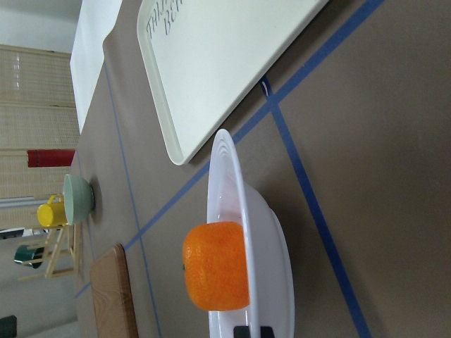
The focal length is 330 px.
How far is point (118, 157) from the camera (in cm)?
66.6
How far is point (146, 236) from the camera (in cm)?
55.7
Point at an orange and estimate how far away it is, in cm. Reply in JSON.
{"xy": [213, 246], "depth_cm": 20.4}
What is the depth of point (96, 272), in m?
0.82
